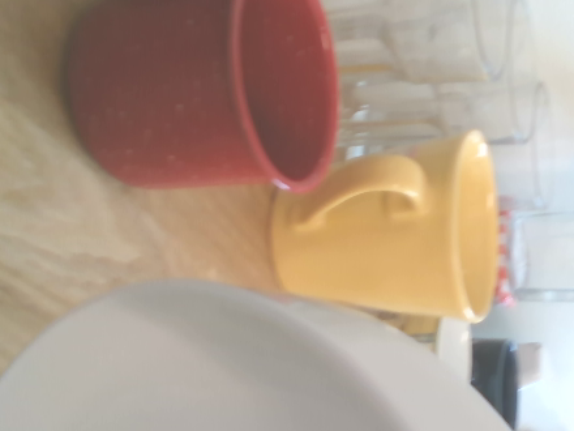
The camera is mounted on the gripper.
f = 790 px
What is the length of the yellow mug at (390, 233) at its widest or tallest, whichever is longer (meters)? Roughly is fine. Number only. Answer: 0.14
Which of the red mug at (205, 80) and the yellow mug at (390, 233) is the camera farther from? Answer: yellow mug
